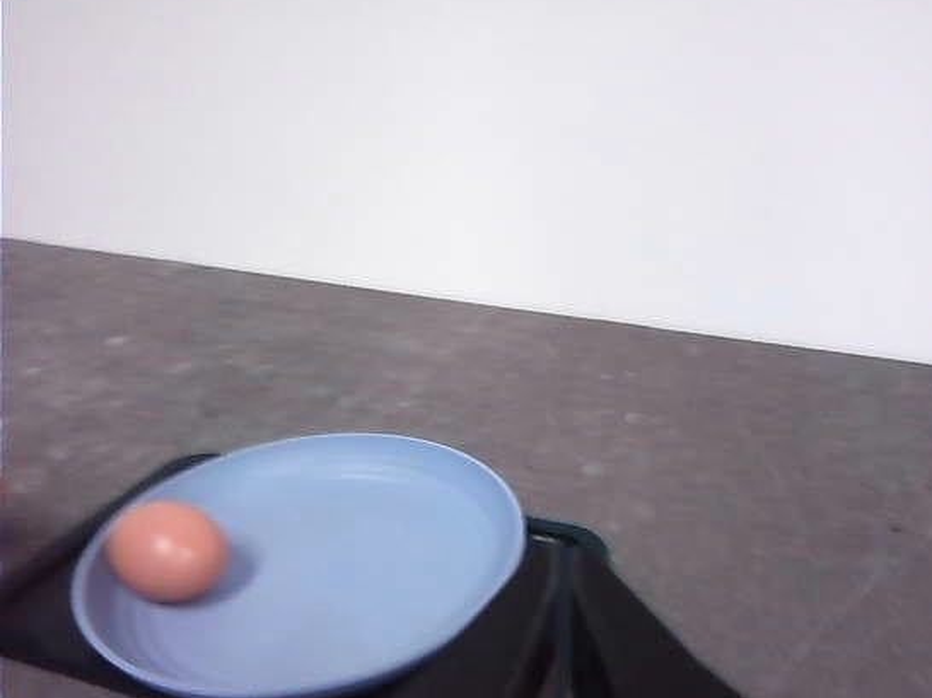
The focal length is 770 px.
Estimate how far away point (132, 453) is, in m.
0.48
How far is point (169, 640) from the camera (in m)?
0.33
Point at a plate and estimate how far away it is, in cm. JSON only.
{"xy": [372, 541], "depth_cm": 40.2}
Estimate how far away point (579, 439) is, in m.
0.54
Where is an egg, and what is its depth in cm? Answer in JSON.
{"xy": [164, 546], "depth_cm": 34.2}
